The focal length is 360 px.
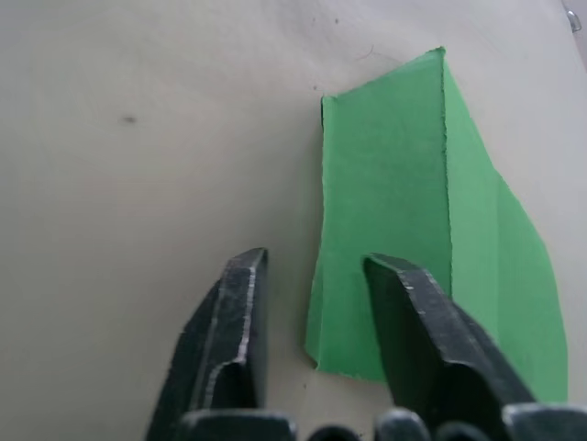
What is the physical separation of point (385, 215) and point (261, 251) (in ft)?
0.143

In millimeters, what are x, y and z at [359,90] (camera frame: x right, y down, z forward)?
(26, -50, 142)

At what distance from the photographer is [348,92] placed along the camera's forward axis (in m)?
0.145

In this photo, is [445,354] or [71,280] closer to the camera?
[445,354]

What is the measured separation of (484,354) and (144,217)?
86 millimetres

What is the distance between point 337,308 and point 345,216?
0.100 ft

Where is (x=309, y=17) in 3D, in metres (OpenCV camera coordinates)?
(0.007, -0.090, 0.161)

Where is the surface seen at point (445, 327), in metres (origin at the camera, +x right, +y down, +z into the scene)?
(0.027, 0.020, 0.064)

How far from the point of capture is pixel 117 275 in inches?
3.58

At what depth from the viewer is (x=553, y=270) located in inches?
7.27

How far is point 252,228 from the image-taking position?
11.3 cm

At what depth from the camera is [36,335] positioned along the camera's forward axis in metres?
0.080

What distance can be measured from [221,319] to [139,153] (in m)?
0.062

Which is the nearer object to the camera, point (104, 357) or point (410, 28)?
point (104, 357)

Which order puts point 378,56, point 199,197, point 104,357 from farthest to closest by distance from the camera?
point 378,56 > point 199,197 > point 104,357

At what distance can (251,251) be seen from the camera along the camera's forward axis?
10.3 cm

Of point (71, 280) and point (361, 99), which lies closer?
point (71, 280)

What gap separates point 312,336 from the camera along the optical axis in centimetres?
11.2

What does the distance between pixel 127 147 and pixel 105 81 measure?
0.023m

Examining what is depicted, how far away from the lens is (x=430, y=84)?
0.445 feet

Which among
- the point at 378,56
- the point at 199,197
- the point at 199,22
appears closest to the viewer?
the point at 199,197

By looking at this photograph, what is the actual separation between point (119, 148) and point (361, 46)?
12.3 centimetres

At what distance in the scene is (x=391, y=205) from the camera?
11.9 centimetres
